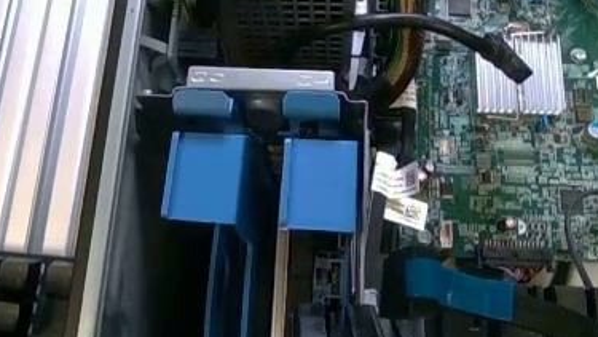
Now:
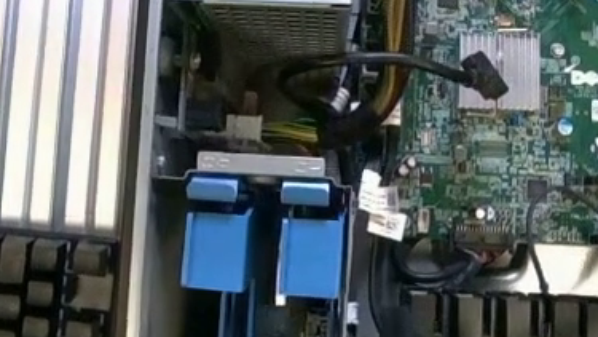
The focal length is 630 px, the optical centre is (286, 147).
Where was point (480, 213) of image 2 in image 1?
[510, 225]
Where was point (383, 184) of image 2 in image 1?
[400, 167]
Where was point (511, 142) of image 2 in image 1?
[538, 150]
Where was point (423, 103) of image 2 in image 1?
[439, 110]
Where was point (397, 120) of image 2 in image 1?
[413, 105]
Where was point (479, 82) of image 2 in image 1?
[500, 56]
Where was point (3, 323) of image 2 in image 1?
out of view
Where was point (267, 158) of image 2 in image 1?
[267, 73]
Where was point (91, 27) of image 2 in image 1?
[88, 48]
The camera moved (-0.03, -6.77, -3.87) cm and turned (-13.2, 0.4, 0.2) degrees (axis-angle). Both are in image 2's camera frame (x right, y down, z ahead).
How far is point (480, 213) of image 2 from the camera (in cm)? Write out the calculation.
Match in image 1: (510, 225)
Lens distortion: small
Without the rotation = (510, 225) rotated by (13.2, -0.4, -0.2) degrees = (505, 78)
Disparity in y = 78 - 213 = -135 px
Pixels from centre = 78 - 147 = -69 px
Depth = (focal length * move down - pixels from centre * move ahead) / disparity = (630 * (-6.77) - (-69) * (-3.87)) / (-135) = (-4265.1 - 267.03) / (-135) = -4532.13 / (-135) = 33.6 cm
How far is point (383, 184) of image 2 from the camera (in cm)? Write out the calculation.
Match in image 1: (400, 167)
Lens distortion: small
Without the rotation = (400, 167) rotated by (13.2, -0.4, -0.2) degrees = (397, 20)
Disparity in y = 20 - 184 = -164 px
Pixels from centre = 20 - 147 = -127 px
Depth = (focal length * move down - pixels from centre * move ahead) / disparity = (630 * (-6.77) - (-127) * (-3.87)) / (-164) = (-4265.1 - 491.49) / (-164) = -4756.59 / (-164) = 29.0 cm
